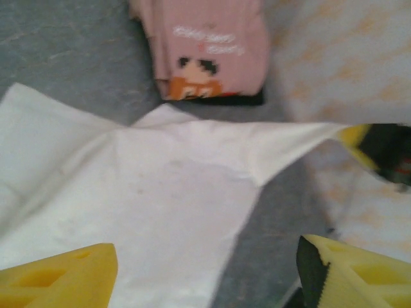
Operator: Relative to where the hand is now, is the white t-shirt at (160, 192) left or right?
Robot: left
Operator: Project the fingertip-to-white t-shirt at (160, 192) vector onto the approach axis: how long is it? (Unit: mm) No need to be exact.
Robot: 260 mm
